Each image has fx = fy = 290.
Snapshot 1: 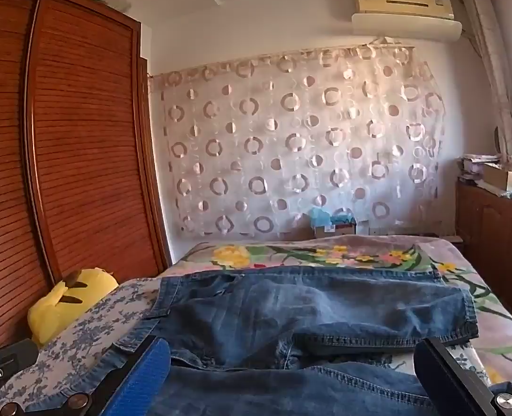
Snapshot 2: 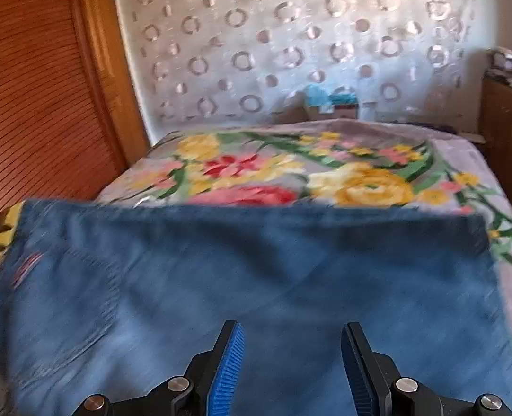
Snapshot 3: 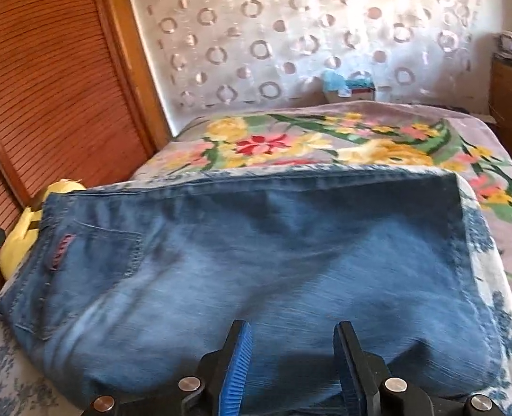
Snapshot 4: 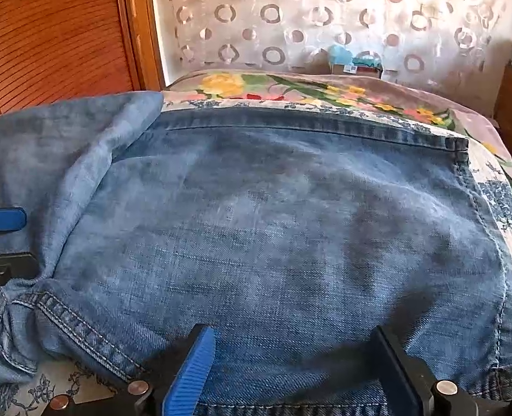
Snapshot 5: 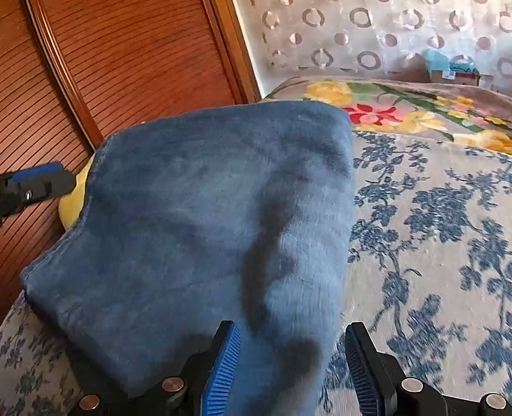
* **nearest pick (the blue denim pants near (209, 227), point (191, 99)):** blue denim pants near (209, 227)
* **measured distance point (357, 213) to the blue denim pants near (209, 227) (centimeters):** 11
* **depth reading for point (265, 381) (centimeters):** 12
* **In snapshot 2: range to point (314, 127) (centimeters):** 115
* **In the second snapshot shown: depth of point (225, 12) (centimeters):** 159
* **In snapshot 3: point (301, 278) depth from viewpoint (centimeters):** 19
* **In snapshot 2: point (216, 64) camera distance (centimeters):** 182
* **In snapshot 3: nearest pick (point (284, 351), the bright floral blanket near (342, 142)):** point (284, 351)
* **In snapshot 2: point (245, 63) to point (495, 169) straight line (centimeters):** 167
